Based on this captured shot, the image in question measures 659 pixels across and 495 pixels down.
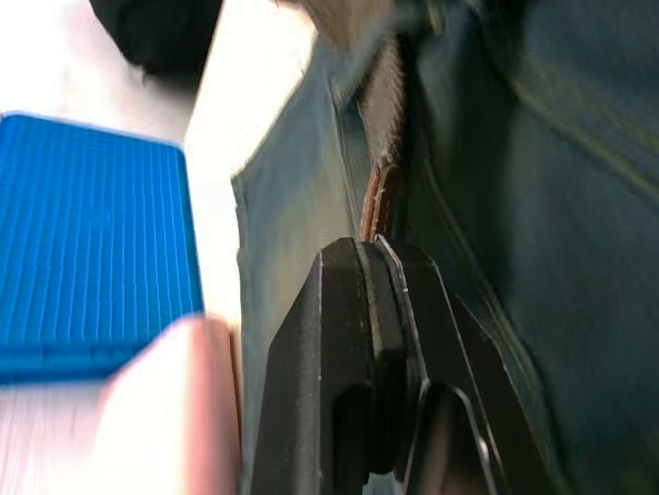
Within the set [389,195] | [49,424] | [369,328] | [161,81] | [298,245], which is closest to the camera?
[369,328]

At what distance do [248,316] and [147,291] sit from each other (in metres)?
0.171

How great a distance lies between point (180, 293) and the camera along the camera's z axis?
458 millimetres

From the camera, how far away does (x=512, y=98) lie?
0.418ft

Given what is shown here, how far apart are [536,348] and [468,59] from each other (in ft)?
0.274

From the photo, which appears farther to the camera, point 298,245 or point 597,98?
point 298,245

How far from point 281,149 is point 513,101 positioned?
23.1 cm

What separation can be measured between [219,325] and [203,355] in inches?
1.24

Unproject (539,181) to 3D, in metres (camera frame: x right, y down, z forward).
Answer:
(0.057, -0.018, 0.118)

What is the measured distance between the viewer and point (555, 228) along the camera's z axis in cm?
11.3

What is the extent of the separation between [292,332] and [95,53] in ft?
3.134

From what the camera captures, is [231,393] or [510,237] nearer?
[510,237]

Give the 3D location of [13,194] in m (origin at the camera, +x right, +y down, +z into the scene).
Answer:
(-0.344, -0.058, 0.478)

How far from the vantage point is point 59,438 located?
476mm

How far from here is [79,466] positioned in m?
0.476

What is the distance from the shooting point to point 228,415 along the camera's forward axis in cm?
31.3

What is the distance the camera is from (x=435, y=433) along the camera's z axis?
59mm

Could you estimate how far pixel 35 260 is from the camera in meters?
0.436

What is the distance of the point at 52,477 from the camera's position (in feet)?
1.536

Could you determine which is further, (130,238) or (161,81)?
(161,81)

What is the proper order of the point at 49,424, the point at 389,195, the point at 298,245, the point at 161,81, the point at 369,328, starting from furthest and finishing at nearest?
the point at 161,81
the point at 49,424
the point at 298,245
the point at 389,195
the point at 369,328

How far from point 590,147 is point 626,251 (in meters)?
0.028

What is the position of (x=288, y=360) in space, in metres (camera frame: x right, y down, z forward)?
(-0.006, 0.016, 0.061)
